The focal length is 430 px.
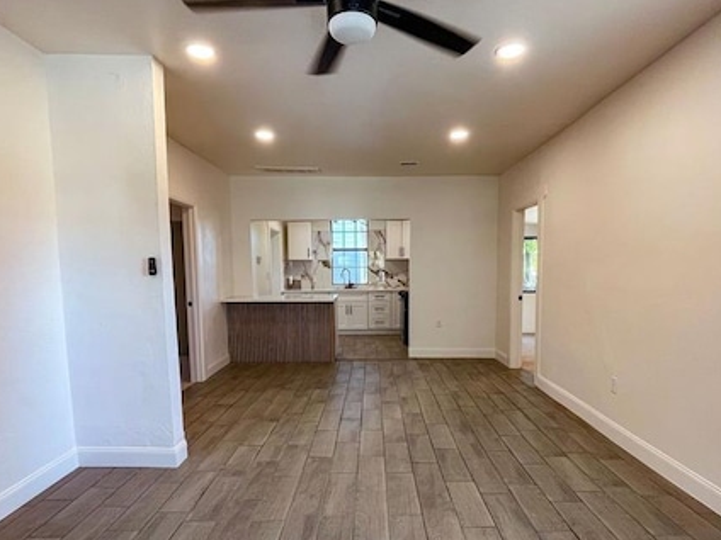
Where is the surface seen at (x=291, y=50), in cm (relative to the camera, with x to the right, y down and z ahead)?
(-39, -125, 263)

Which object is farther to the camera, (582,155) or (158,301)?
(582,155)

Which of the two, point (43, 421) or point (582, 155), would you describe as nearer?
point (43, 421)

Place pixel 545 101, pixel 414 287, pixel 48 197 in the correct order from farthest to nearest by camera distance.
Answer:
pixel 414 287
pixel 545 101
pixel 48 197

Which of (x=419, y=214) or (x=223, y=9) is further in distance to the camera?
(x=419, y=214)

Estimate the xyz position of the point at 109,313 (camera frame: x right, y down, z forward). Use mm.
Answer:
(-1605, 292, 2828)

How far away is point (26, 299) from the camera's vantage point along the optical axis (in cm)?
255

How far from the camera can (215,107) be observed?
141 inches

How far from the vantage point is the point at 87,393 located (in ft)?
9.29

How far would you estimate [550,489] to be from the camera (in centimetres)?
239

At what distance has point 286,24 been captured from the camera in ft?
7.76

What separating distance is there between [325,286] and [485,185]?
4.34 metres

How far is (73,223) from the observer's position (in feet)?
9.29

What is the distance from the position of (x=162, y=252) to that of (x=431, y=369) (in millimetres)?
3650

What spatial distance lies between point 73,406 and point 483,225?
16.7 feet

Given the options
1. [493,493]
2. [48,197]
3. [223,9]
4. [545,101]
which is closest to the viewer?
[223,9]

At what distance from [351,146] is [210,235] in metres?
2.08

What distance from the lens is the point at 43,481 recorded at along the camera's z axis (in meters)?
2.53

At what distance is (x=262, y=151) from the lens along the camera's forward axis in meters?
4.88

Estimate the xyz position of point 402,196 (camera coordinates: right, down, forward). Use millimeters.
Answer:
(593, -991, 6097)

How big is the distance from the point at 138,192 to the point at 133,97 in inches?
22.5

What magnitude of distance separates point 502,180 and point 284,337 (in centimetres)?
365

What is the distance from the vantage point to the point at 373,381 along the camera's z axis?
16.0 feet
